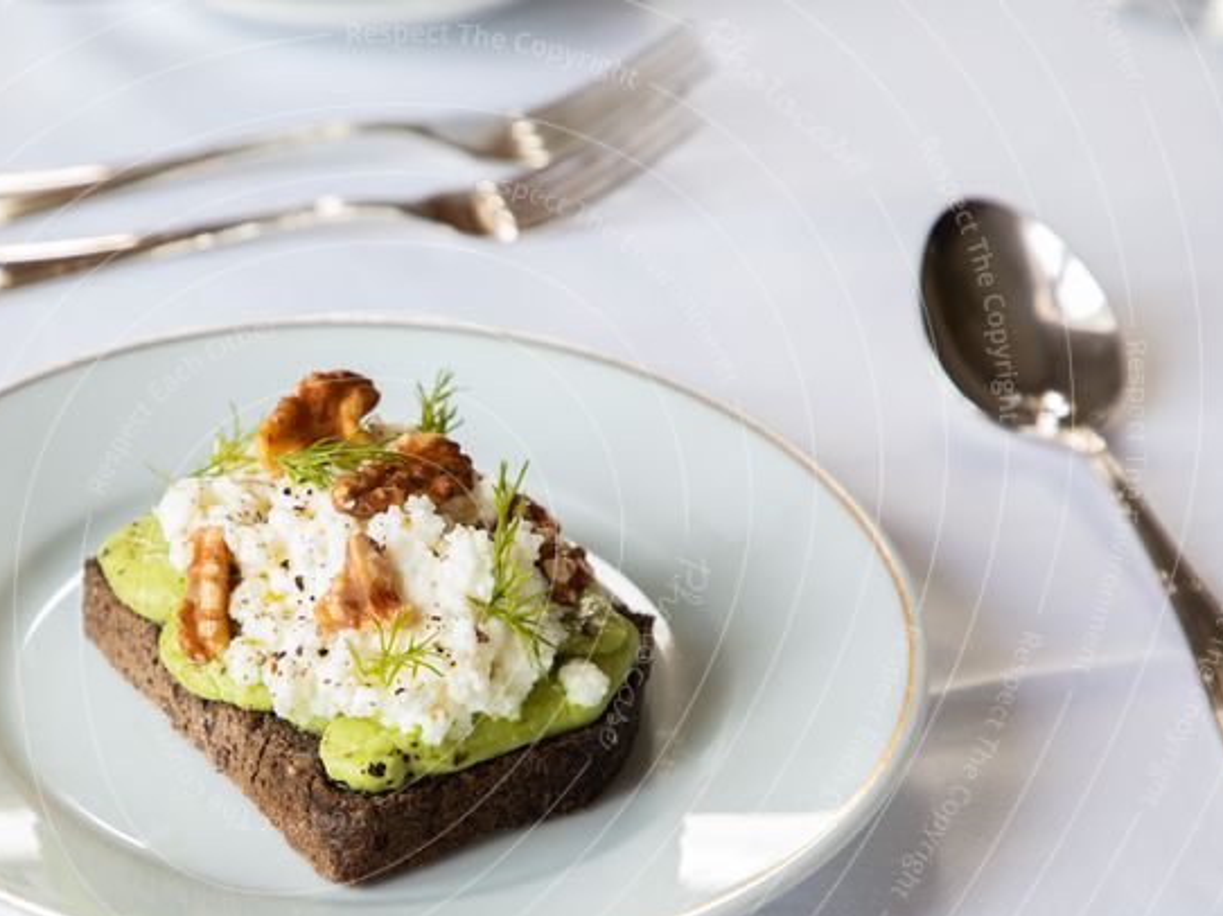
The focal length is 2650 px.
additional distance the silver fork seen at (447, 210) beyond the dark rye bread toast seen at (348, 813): 169 mm.
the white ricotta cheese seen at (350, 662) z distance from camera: 470 mm.
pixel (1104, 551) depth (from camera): 529 mm.
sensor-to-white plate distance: 471 mm.
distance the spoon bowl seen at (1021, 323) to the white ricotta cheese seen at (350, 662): 193 mm.
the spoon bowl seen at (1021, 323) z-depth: 573 mm.
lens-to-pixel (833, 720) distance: 471 mm.
